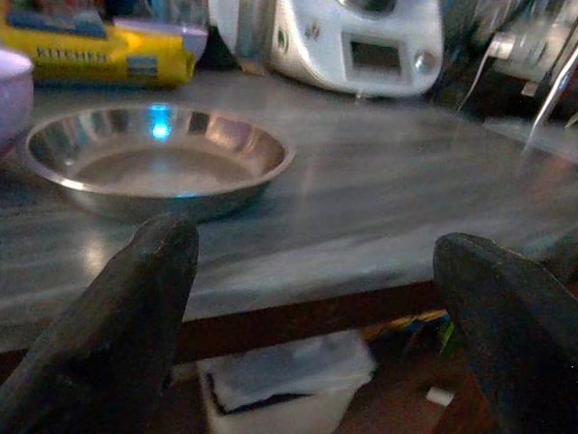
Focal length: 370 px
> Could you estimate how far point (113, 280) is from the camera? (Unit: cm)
6.7 cm
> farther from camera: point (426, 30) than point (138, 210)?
yep
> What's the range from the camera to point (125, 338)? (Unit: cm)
6.0 cm
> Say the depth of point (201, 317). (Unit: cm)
17.4 cm
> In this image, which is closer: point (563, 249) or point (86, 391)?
point (86, 391)
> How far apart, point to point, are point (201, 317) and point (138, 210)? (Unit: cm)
6.6 cm
